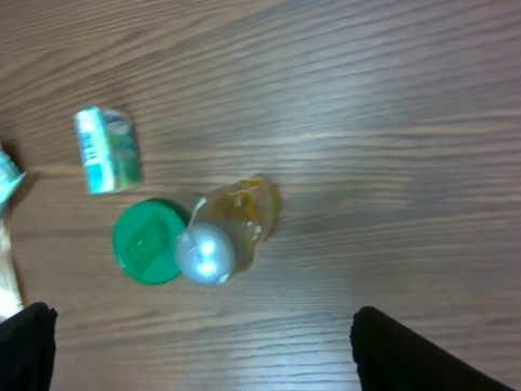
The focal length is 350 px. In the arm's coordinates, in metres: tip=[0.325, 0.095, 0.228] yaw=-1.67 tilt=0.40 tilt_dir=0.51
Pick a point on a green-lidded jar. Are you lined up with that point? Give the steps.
Green-lidded jar: pixel (152, 223)
Going straight down, the gripper lands at: (266, 223)
Gap right in the picture ≈ -0.085 m
Gap up in the picture ≈ -0.004 m
Picture right, in the arm's axes = (cos(yaw), sin(yaw)) = (cos(-1.67), sin(-1.67)) = (-0.099, -0.995)
Picture up, in the arm's axes = (-sin(yaw), cos(yaw)) = (0.995, -0.099)
Move = gap right × picture right + gap up × picture up = -0.085 × (-0.099, -0.995) + (-0.004) × (0.995, -0.099) = (0.004, 0.085) m
Target = tip + move = (0.325, 0.095) + (0.004, 0.085) = (0.329, 0.180) m
Distance to move = √(0.004² + 0.085²) = 0.085 m
Lined up (within 0.02 m)? 0.085 ≥ 0.02, so no
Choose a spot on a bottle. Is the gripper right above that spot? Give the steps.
Bottle: pixel (229, 228)
Going straight down, the gripper lands at: (266, 223)
Gap right in the picture ≈ -0.012 m
Gap up in the picture ≈ 0.009 m
Picture right, in the arm's axes = (cos(yaw), sin(yaw)) = (cos(-1.67), sin(-1.67)) = (-0.099, -0.995)
Picture up, in the arm's axes = (-sin(yaw), cos(yaw)) = (0.995, -0.099)
Move = gap right × picture right + gap up × picture up = -0.012 × (-0.099, -0.995) + 0.009 × (0.995, -0.099) = (0.010, 0.011) m
Target = tip + move = (0.325, 0.095) + (0.010, 0.011) = (0.335, 0.106) m
Distance to move = √(0.010² + 0.011²) = 0.015 m
Lined up (within 0.02 m)? 0.015 < 0.02, so yes
